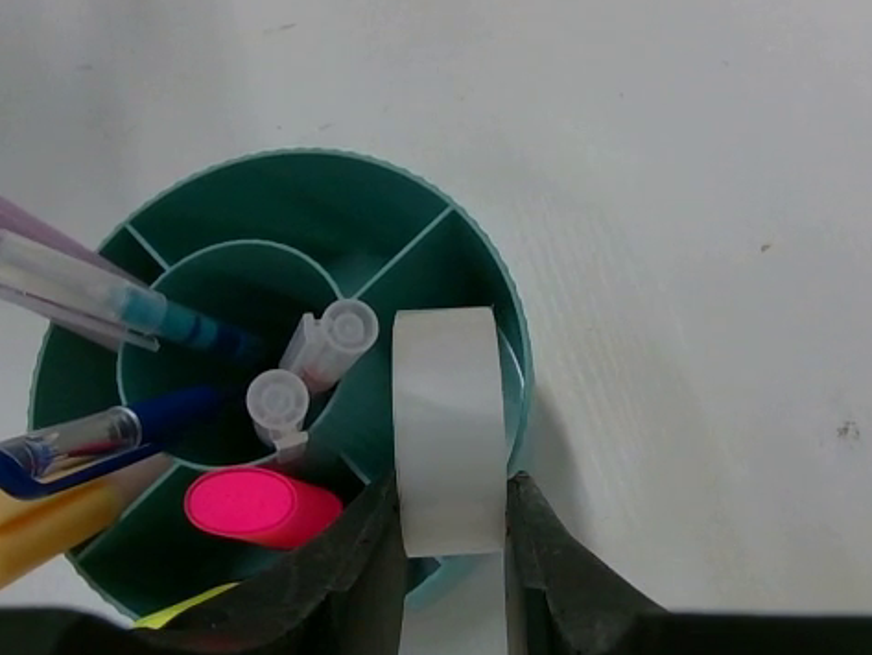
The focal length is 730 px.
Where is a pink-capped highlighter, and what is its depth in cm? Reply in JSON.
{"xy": [253, 504], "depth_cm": 15.6}
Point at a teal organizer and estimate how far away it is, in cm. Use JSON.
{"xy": [277, 264], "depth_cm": 19.3}
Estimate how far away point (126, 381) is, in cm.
18.4
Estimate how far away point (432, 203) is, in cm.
21.7
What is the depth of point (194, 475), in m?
0.204
